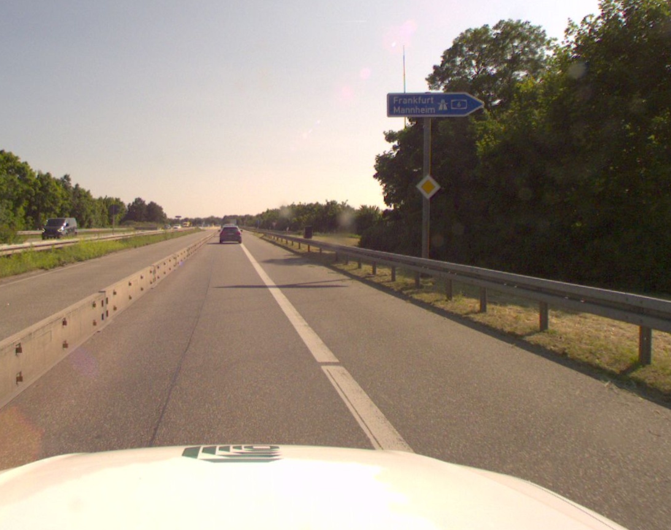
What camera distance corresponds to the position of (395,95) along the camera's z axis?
19.4 meters

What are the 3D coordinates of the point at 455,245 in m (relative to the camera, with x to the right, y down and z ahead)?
(4.75, -0.89, 26.60)

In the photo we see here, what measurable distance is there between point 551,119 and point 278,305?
576 inches

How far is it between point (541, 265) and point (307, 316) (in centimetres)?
1636

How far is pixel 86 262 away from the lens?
2426cm

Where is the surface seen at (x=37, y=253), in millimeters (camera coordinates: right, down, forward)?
(-11690, -412, 21553)

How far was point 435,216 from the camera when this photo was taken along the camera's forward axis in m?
28.7

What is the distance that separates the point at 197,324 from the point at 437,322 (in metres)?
3.70

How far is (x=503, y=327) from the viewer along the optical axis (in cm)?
935

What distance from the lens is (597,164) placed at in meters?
22.5

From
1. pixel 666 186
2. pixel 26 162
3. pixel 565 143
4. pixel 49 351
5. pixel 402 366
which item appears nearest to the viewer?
pixel 49 351

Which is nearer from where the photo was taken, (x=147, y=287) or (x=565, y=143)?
(x=147, y=287)

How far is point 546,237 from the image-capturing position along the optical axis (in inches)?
932

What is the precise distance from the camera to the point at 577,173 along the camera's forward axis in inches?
879

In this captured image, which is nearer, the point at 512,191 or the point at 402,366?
the point at 402,366

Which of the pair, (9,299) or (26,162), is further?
(26,162)

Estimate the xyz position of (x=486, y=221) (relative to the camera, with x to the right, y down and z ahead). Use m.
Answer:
(5.97, -1.89, 26.53)

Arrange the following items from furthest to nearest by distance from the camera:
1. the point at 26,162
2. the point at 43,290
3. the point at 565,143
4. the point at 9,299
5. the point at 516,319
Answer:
the point at 26,162
the point at 565,143
the point at 43,290
the point at 9,299
the point at 516,319

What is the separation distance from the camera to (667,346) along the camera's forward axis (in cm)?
986

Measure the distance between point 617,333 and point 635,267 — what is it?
11.5m

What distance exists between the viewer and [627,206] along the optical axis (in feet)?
70.4

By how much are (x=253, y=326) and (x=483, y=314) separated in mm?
4028

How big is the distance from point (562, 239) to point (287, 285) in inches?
473
